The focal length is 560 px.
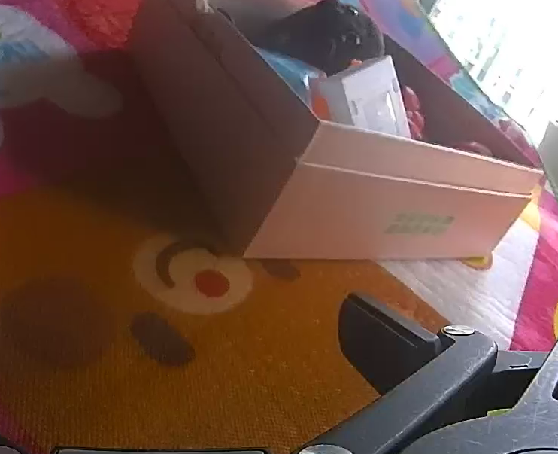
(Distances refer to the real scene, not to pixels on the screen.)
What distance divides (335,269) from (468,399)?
0.552ft

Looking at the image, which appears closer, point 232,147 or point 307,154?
point 307,154

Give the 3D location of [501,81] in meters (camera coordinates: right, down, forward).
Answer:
(1.128, -0.668, 2.562)

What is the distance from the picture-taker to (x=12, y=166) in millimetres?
208

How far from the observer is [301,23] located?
0.34 meters

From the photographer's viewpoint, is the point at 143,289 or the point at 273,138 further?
the point at 273,138

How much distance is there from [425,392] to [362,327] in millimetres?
46

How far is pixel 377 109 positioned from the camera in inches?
10.79

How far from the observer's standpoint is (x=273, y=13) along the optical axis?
0.36 m

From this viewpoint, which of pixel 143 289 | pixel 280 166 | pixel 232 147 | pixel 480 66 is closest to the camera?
pixel 143 289

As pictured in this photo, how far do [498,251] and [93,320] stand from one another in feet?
0.94

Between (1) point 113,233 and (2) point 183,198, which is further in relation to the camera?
(2) point 183,198

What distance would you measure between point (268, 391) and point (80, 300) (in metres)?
0.07

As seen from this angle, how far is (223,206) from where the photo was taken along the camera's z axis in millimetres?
246

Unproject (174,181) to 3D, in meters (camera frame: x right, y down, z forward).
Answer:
(-0.048, -0.021, 0.254)

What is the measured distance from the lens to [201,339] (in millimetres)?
190

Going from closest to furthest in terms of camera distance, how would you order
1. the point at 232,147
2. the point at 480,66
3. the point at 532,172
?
the point at 232,147 → the point at 532,172 → the point at 480,66

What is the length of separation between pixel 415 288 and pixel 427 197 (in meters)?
0.05

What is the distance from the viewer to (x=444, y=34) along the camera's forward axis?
2776mm

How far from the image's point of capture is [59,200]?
0.21 meters

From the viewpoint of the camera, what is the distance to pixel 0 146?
21.3 cm

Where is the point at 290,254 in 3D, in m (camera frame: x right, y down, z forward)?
(0.005, 0.012, 0.246)
